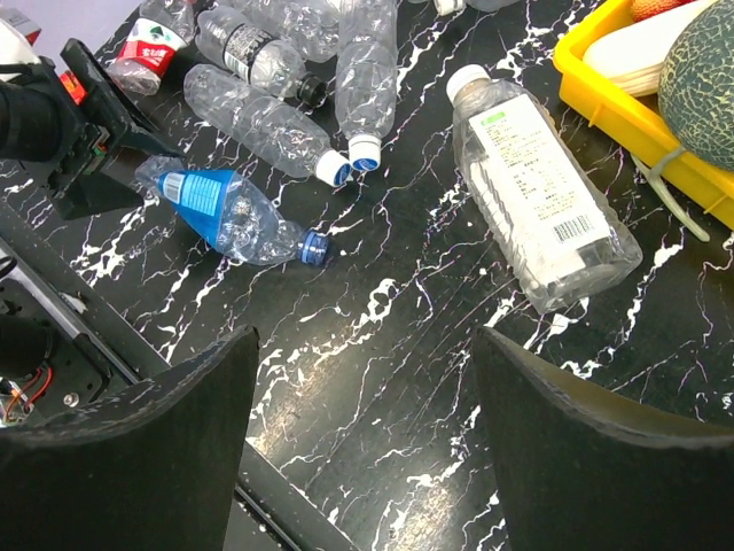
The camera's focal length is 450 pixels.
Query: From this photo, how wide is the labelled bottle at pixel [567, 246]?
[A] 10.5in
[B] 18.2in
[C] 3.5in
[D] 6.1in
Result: [C] 3.5in
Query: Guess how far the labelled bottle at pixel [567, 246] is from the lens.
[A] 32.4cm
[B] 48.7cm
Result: [A] 32.4cm
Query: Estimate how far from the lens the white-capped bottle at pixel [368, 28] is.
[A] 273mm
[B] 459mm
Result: [B] 459mm
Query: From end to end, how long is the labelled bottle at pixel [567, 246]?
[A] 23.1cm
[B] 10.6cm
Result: [A] 23.1cm
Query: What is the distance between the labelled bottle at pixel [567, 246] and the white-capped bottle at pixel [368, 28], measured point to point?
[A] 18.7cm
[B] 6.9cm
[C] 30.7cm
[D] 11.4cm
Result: [C] 30.7cm
